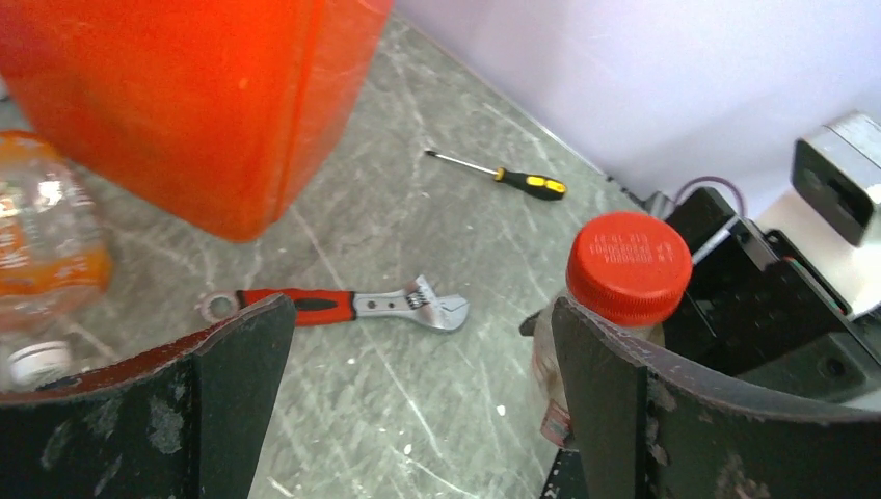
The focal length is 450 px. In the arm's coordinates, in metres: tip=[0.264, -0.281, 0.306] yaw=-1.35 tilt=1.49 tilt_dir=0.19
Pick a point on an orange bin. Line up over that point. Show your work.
Orange bin: pixel (191, 94)
Going straight down, the gripper lands at: (308, 454)
Gap right in the picture ≈ -0.127 m
Gap up in the picture ≈ 0.169 m
Picture right, in the arm's axes = (cos(yaw), sin(yaw)) = (cos(-1.35), sin(-1.35)) = (0.219, -0.976)
Picture up, in the arm's axes = (-sin(yaw), cos(yaw)) = (0.976, 0.219)
Move = gap right × picture right + gap up × picture up = -0.127 × (0.219, -0.976) + 0.169 × (0.976, 0.219) = (0.137, 0.161) m
New position = tip + move = (0.264, -0.281) + (0.137, 0.161) = (0.401, -0.120) m
Length of the move = √(0.137² + 0.161²) = 0.211 m
Lined up before moving (within 0.02 m)? 0.211 ≥ 0.02, so no
